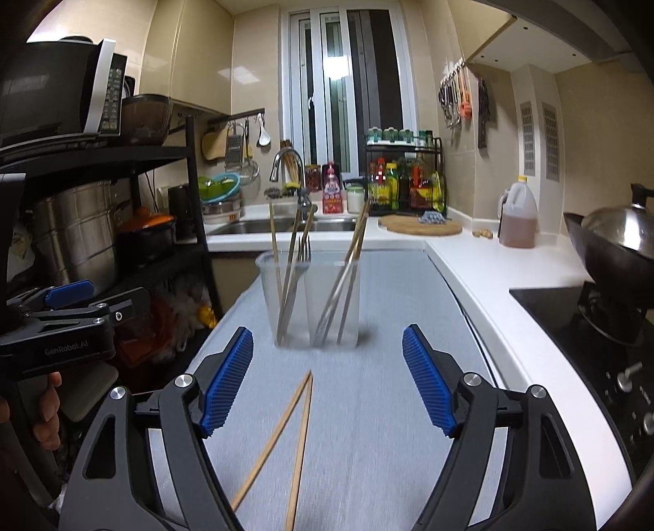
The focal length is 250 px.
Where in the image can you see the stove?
(569,340)

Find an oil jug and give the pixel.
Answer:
[517, 221]

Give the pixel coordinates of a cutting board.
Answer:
(419, 225)

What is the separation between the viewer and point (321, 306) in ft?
1.244

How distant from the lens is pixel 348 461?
209mm

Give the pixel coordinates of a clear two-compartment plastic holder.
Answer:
(311, 300)

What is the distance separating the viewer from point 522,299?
37.1 centimetres

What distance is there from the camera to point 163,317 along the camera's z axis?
71.2 cm

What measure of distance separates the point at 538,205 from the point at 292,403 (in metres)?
0.964

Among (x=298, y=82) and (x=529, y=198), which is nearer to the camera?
(x=529, y=198)

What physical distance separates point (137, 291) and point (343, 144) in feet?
4.668

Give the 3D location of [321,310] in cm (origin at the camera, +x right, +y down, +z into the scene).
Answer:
(-0.9, 6.6, 38.2)

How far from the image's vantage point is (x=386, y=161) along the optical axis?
118.8 centimetres

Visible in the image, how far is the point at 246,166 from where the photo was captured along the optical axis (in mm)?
1340

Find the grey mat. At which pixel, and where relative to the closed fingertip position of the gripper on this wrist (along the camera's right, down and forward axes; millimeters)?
(380, 409), offset (67, 142, 147)

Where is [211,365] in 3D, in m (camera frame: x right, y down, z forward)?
(-0.045, 0.038, 0.086)

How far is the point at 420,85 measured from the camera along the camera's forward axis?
104.9 centimetres

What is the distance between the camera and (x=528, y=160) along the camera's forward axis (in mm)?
652

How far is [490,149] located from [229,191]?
123.6cm

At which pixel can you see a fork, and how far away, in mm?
[303, 251], 358 mm

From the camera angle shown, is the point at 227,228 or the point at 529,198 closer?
the point at 529,198

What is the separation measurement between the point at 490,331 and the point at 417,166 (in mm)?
991

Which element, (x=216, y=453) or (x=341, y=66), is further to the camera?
(x=341, y=66)
